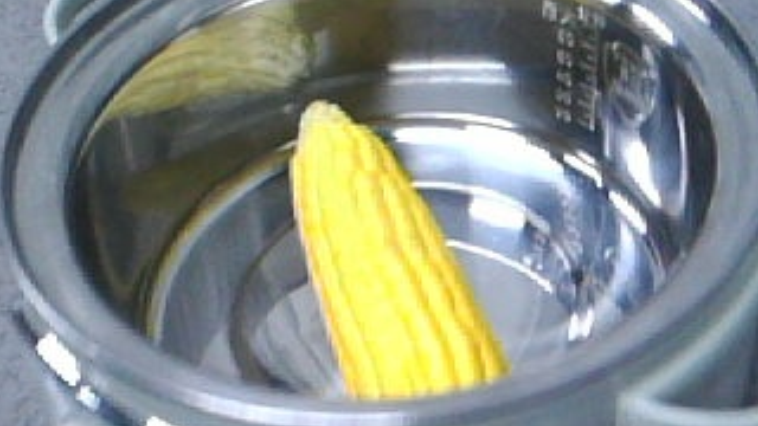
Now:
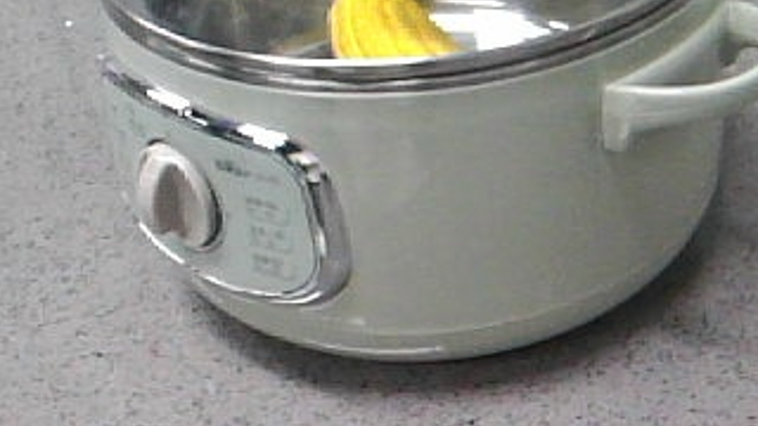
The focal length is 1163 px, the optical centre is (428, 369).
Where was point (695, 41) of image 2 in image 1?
[730, 323]
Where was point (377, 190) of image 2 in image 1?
out of view
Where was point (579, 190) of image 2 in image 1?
out of view
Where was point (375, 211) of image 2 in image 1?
out of view
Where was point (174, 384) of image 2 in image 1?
out of view
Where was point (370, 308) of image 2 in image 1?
out of view
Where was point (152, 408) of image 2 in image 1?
out of view
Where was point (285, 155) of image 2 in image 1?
out of view
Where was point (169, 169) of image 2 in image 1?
out of view
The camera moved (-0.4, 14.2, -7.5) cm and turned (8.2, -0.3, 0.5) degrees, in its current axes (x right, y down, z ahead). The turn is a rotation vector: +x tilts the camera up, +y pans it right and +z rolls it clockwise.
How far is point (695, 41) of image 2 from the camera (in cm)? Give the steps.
In image 1: (730, 323)
Lens distortion: small
Corrected for the turn = (730, 323) rotated by (-8.2, 0.3, -0.5) degrees = (738, 487)
Shift in y = 487 - 41 = 446 px
Pixels from centre = 487 - 369 = 118 px
Depth = (focal length * move down - pixels from centre * move ahead) / shift = (1163 * 14.2 - 118 * (-7.5)) / 446 = (16514.6 - (-885)) / 446 = 17399.6 / 446 = 39.0 cm
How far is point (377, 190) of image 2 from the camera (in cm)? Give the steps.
In image 1: out of view, so can't triangulate
Estimated depth ≈ 38.1 cm
